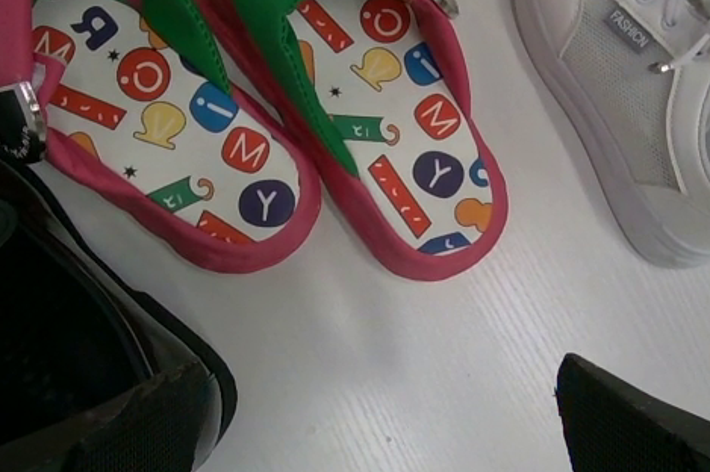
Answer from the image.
hand lined up w/ the shoe near (339, 15) to within 4 centimeters? (Y/N)
Y
How far forward must the end effector still travel before its fingertips draw even with the shoe near (339, 15)?
23 centimeters
Give me the fingertip distance to the white sneaker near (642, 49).
25 centimeters
